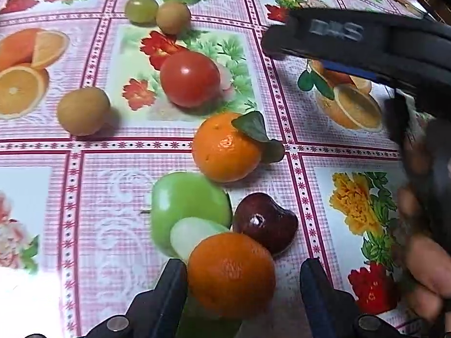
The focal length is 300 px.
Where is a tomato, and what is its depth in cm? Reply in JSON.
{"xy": [190, 77], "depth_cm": 14.9}
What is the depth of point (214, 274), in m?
0.105
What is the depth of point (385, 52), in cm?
8.0
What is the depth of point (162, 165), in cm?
14.9
